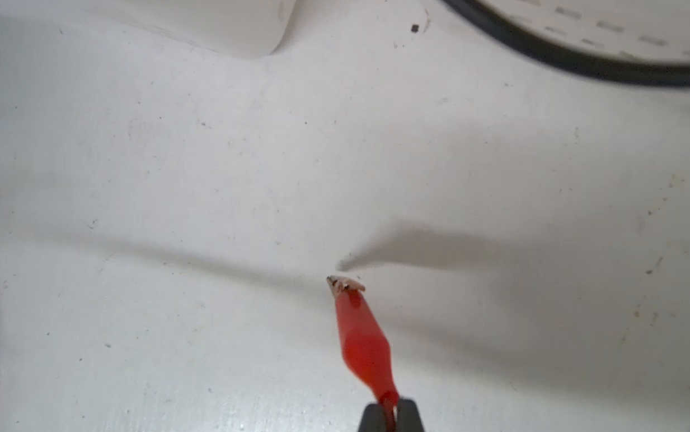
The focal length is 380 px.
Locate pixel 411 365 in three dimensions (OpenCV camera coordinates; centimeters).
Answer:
(2.8, 5.6, 15.1)

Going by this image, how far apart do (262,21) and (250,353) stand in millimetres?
128

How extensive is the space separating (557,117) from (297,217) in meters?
0.12

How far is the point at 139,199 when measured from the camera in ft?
0.62

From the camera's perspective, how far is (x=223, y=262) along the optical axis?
0.18 m

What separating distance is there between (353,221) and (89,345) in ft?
0.44

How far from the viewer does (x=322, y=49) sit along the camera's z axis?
173mm

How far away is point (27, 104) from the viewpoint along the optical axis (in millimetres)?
212

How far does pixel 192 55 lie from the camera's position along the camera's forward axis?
0.19 m

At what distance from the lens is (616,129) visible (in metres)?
0.14

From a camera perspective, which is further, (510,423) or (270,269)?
(270,269)

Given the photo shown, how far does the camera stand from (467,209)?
15.1 cm

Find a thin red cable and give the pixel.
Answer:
(365, 348)

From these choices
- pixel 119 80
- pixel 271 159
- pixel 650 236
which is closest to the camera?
pixel 650 236

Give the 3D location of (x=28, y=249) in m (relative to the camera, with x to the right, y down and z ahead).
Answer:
(-0.151, 0.015, 0.203)

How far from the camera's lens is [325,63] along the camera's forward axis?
0.566ft

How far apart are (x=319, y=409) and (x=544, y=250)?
0.11 meters

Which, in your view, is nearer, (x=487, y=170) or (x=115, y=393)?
(x=487, y=170)
